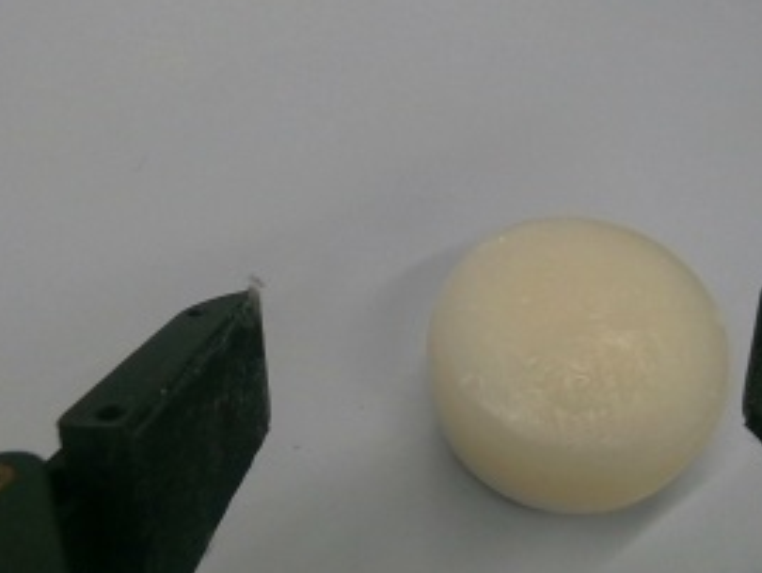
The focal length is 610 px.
1. Width of the cream-coloured ball near (577, 337) please. Use a full sentence.
Side to side, the width of the cream-coloured ball near (577, 337) is about 2.5 in.
